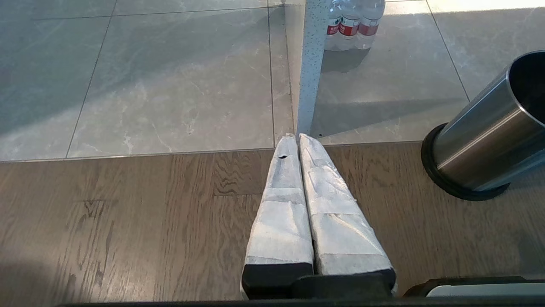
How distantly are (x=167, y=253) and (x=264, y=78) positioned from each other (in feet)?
1.991

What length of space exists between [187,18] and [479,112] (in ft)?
3.356

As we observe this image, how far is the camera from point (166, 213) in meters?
0.719

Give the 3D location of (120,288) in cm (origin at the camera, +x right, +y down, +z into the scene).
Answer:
(-35.4, 30.2, 64.3)

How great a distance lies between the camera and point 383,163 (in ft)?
2.527

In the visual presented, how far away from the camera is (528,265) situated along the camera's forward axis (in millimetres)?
648

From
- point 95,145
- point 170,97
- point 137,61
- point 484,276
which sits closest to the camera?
point 484,276

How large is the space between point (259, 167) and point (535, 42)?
1049 millimetres

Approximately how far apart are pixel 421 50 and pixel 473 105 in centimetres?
45.1

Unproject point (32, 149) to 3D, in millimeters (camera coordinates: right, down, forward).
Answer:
(-712, -31, 819)

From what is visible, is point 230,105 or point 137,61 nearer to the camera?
point 230,105

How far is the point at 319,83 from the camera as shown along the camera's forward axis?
89.8 centimetres

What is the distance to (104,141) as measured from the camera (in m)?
0.822

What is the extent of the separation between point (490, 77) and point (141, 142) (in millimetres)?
1124

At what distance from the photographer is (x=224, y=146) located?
31.85 inches

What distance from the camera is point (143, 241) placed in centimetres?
68.9

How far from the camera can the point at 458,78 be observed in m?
0.887

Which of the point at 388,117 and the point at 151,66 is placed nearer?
the point at 388,117

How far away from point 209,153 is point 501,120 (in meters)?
0.679

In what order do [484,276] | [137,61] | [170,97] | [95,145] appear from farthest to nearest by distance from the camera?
[137,61]
[170,97]
[95,145]
[484,276]

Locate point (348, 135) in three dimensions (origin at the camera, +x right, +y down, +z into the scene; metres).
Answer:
(0.228, -0.070, 0.812)

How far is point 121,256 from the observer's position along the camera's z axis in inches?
26.58

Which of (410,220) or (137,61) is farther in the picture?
(137,61)
